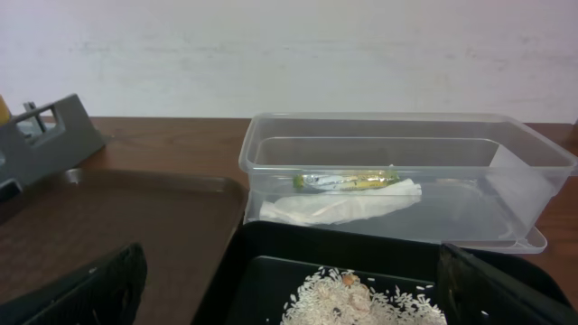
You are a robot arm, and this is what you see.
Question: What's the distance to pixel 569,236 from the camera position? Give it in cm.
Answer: 32.9 cm

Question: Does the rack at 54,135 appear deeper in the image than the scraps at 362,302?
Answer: yes

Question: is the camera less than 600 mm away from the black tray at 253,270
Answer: yes

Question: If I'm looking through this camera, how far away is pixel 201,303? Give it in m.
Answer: 0.221 m

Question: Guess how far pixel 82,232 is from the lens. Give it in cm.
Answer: 33.6 cm

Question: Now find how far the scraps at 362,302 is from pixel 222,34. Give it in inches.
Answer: 19.5 in

